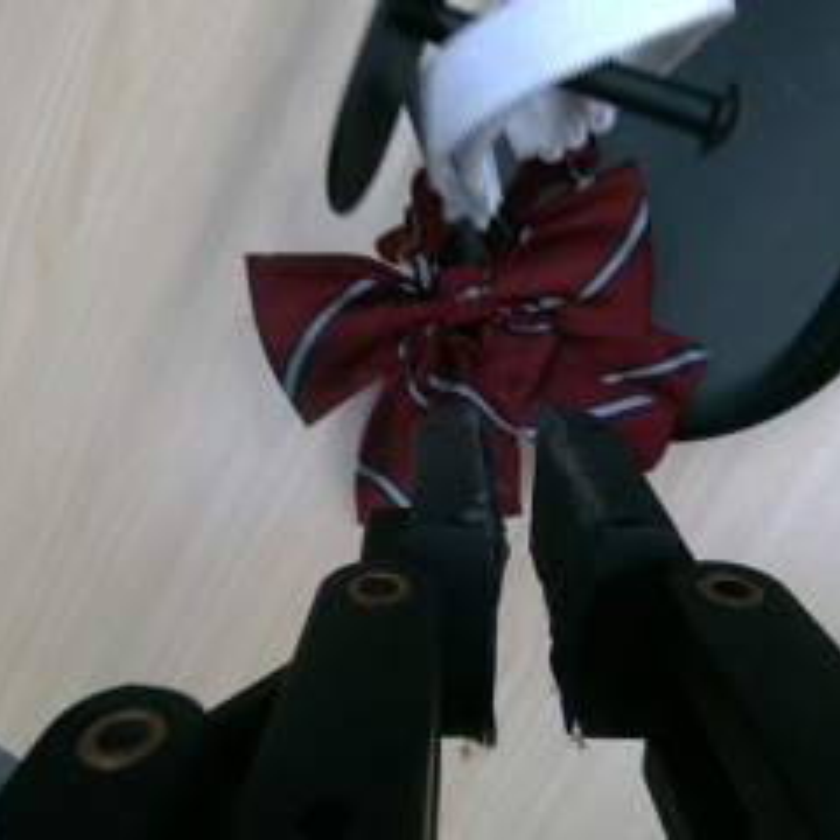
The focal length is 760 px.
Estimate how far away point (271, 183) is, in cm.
29.0
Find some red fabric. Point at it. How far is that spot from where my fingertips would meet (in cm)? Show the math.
Where the fingertips would meet: at (510, 463), depth: about 11.2 cm
Red fabric: at (516, 330), depth: about 25.0 cm
Forward = object depth - fingertip depth = 25.0 - 11.2 = 13.8 cm
Right of the fingertips: about 1.5 cm
Down from the fingertips: about -3.6 cm
Distance = sqrt(forward^2 + right^2 + down^2) = sqrt(13.8^2 + 1.5^2 + (-3.6)^2) = 14.3 cm
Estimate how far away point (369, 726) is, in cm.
5.5
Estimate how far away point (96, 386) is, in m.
0.313
